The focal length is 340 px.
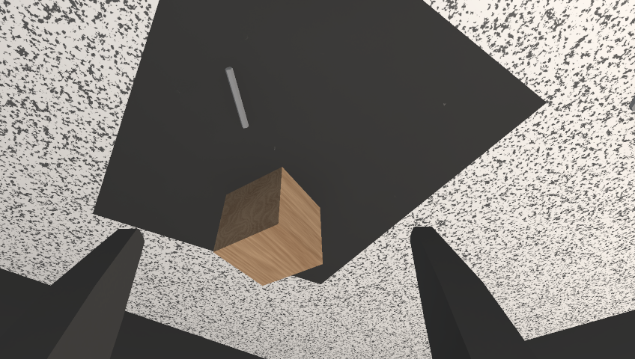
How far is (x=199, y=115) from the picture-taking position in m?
0.211

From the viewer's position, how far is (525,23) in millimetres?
179

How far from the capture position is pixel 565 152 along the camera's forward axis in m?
0.241

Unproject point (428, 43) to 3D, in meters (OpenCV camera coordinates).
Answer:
(0.060, -0.074, 0.184)

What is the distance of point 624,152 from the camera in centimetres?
24.3

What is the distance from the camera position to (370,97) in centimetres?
20.6

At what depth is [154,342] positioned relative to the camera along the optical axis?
2034 millimetres

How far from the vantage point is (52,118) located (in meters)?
0.209

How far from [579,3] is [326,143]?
154 millimetres

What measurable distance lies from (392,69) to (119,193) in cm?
21.4

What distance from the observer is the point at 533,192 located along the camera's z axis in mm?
269

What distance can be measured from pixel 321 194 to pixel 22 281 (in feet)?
6.201

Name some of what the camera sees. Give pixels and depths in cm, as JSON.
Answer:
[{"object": "block", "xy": [270, 229], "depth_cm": 20.7}]

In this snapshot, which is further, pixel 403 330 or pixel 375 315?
pixel 403 330

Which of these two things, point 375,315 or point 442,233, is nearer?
point 442,233

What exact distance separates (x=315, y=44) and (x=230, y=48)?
0.151 ft

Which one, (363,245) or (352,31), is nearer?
(352,31)

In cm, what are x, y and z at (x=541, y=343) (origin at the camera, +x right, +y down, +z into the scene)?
(147.5, 108.5, 223.8)
